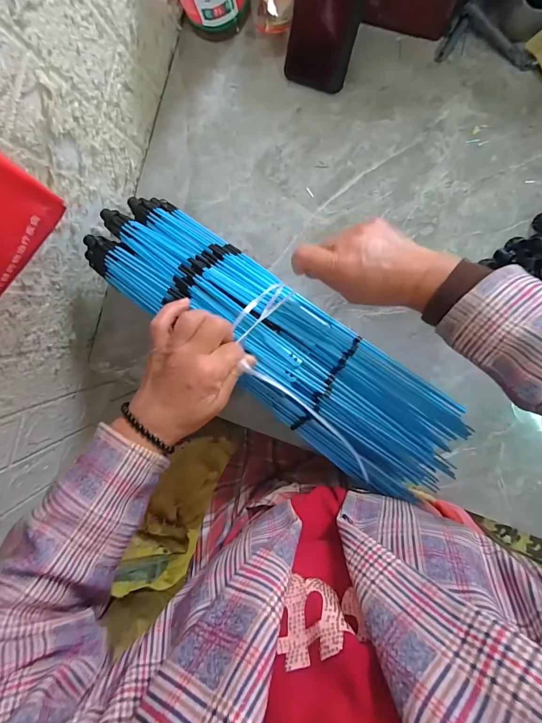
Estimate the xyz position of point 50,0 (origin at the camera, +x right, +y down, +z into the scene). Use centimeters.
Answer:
(-19.1, -31.2, 29.2)

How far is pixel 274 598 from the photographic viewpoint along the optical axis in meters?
0.228

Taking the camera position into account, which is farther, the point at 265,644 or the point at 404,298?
the point at 404,298

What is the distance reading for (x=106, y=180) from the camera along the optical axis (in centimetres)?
44.1

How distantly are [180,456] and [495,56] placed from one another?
96.4 centimetres

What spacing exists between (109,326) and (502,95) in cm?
60.2

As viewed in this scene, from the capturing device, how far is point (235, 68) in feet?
1.479

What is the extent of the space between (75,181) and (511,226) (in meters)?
0.526

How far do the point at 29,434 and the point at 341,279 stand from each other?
449 millimetres

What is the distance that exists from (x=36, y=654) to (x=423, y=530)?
0.283 m

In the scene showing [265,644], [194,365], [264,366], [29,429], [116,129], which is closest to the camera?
[265,644]

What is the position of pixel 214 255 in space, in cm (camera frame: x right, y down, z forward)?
(-6.5, -12.4, 40.9)

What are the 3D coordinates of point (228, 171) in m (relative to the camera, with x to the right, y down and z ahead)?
(-0.057, -0.259, 0.473)

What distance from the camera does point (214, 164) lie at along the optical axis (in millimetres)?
474

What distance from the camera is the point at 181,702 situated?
18.7 cm

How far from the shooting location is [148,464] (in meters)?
0.315

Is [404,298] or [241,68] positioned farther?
[241,68]

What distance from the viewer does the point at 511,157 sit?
1.400 feet

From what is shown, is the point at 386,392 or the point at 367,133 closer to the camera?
the point at 386,392

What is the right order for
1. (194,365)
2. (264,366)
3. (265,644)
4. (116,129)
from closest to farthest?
(265,644) → (194,365) → (264,366) → (116,129)

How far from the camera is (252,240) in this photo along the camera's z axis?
1.577ft

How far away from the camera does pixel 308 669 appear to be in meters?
0.209

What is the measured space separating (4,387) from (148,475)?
229mm
